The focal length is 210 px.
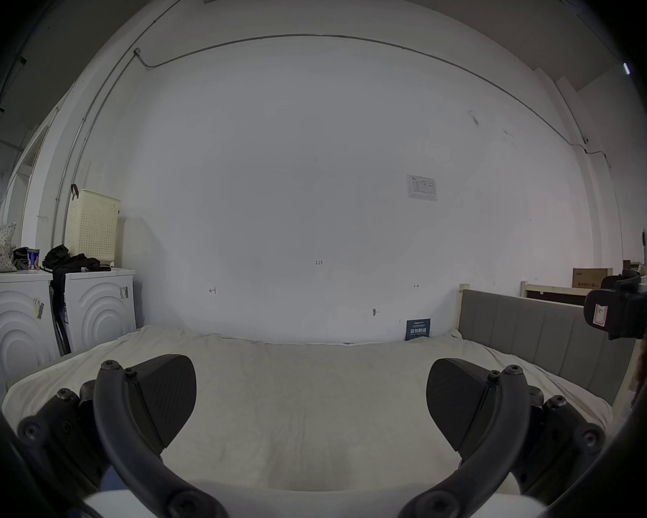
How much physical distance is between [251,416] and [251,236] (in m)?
0.936

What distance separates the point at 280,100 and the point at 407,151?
970 mm

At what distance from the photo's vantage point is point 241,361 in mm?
792

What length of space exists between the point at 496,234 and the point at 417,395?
4.692 ft

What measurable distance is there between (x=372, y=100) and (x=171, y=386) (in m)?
1.750

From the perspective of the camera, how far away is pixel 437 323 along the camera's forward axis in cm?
122.2

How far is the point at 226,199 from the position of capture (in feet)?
3.766

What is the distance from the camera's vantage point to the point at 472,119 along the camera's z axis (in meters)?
1.294

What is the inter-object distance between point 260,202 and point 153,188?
0.874 meters

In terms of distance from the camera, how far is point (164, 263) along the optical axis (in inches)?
43.81

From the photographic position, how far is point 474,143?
128.4 cm

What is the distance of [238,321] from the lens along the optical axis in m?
1.139

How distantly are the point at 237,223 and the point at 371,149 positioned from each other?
973mm

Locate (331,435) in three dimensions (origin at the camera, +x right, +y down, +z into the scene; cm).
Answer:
(2.6, 45.8, 41.2)

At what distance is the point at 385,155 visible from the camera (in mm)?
1220

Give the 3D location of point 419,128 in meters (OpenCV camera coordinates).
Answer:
(0.729, -0.966, 1.245)

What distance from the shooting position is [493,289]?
49.72 inches

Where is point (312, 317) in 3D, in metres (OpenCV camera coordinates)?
(-0.062, 0.338, 1.169)
